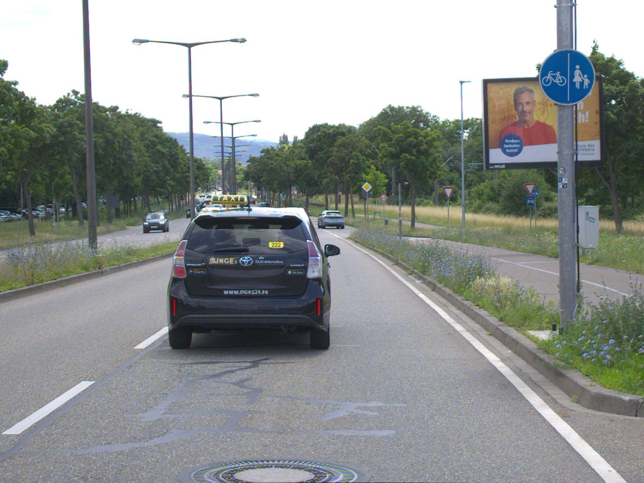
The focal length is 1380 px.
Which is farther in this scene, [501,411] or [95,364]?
[95,364]

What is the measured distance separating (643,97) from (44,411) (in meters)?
70.6

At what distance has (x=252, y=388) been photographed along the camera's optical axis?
12.1 metres

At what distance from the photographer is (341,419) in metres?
10.3

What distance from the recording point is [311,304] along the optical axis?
1364cm

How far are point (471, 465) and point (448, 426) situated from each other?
1.56 metres

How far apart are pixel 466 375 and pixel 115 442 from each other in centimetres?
472

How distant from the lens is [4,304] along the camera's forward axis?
22.5 metres

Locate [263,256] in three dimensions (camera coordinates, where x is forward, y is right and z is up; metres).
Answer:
(13.74, -0.58, -0.15)

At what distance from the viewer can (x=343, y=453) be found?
29.1 feet

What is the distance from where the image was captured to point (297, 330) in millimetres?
13573

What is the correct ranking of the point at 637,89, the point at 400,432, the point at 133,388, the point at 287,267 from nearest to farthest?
the point at 400,432
the point at 133,388
the point at 287,267
the point at 637,89

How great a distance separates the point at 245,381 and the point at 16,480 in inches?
187

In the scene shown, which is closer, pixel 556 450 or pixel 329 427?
pixel 556 450

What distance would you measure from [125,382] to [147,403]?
1375mm

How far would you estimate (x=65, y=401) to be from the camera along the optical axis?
11.2 meters

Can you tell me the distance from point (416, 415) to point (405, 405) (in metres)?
0.60

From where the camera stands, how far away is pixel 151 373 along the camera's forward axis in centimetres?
1316

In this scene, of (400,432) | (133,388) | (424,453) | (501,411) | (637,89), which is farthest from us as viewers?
(637,89)

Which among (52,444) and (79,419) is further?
(79,419)

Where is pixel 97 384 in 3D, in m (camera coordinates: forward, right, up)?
(12.20, -1.98, -1.26)

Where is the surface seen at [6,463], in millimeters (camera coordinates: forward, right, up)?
(8465, -1930, -1351)

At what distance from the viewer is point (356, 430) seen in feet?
32.0
